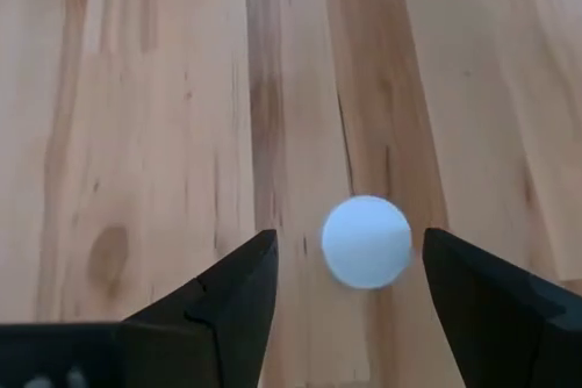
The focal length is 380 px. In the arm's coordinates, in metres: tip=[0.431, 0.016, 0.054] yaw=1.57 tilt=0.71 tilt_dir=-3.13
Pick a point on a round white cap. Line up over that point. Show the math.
Round white cap: at (367, 241)
Spot straight below the gripper: (357, 242)
Error right in the image: about 0.002 m
Error up in the image: about 0.000 m
Image right, in the arm's axes = (cos(yaw), sin(yaw)) = (cos(1.57), sin(1.57)) = (0.001, 1.000)
Image up, in the arm's axes = (-sin(yaw), cos(yaw)) = (-1.000, 0.001)
Move = error right * image right + error up * image up = 0.002 * (0.001, 1.000) + 0.000 * (-1.000, 0.001) = (0.000, 0.002) m
Target = tip + move = (0.431, 0.016) + (0.000, 0.002) = (0.431, 0.018) m
Distance to move = sqrt(0.000^2 + 0.002^2) = 0.002 m
Lined up already (within 0.02 m)? 0.002 < 0.02, so yes
